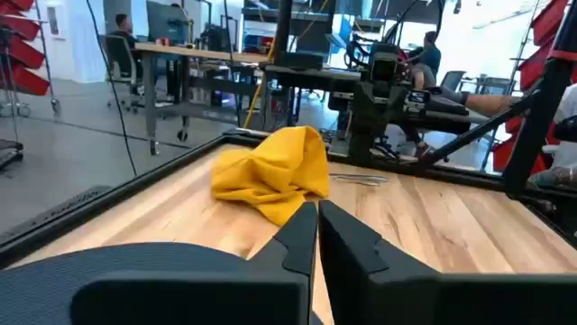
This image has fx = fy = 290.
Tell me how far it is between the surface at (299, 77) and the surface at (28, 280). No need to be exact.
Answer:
1.06 meters or so.
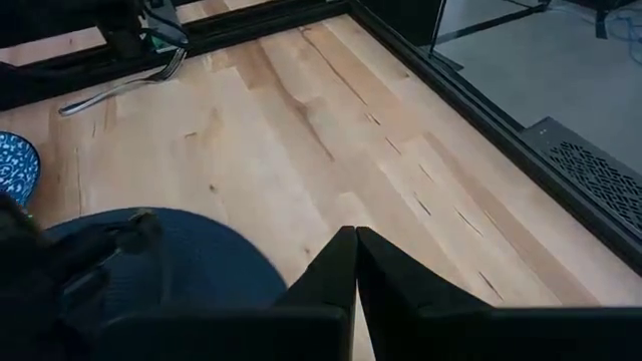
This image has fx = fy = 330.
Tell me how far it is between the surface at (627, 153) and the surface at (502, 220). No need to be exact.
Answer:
1.59 meters or so.
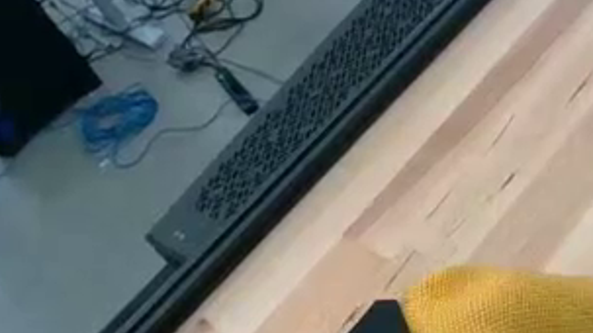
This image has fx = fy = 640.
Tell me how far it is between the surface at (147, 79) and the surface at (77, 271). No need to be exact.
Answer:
0.80 meters or so.
